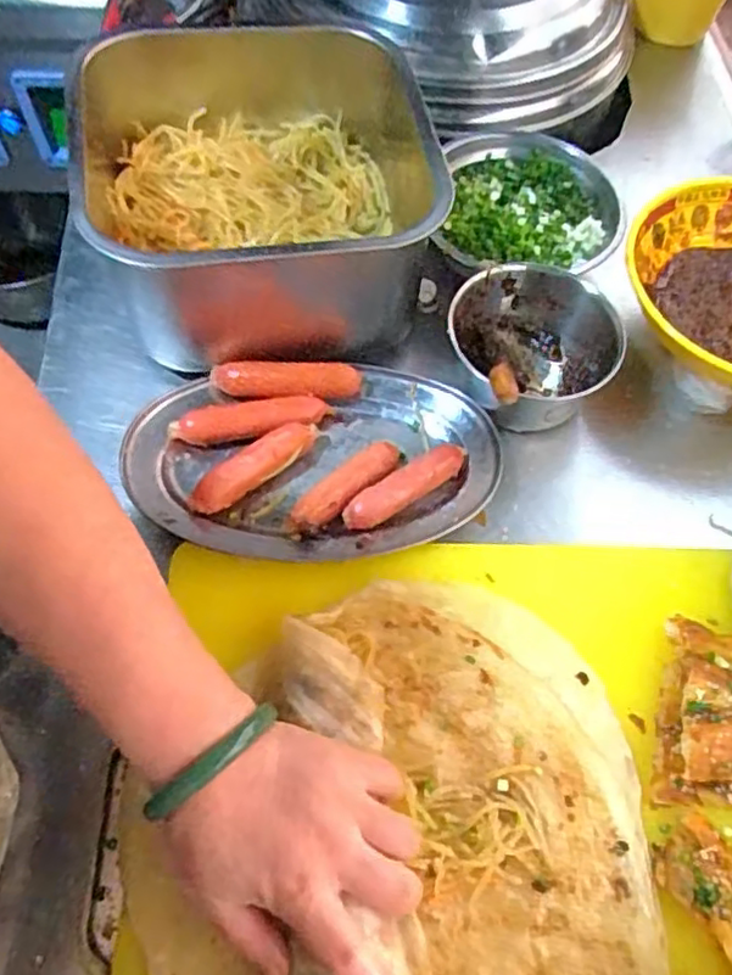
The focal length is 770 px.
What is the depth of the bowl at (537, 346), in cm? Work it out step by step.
Endpoints: (447, 334), (626, 335)
Real span ≈ 13.1 cm
Span in pixels = sqrt((626 - 447)^2 + (335 - 334)^2) = 179 px
Depth = focal length * real span / span in pixels = 770 * 13.1 / 179 = 56.4 cm
